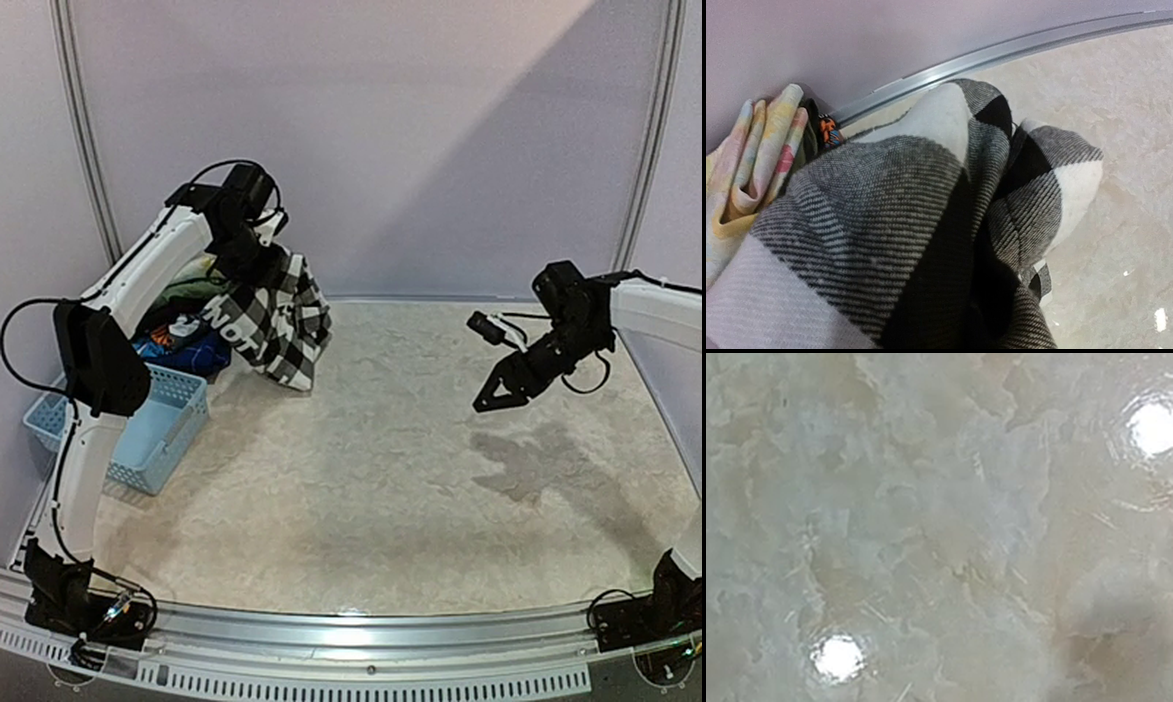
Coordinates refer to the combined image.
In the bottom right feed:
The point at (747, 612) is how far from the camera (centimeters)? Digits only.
25.3
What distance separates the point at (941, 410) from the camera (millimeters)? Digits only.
226
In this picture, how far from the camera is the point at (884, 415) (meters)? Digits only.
0.234
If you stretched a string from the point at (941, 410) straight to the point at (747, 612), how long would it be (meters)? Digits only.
0.121
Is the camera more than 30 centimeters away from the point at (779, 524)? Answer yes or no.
No
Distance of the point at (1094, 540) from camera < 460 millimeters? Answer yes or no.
Yes
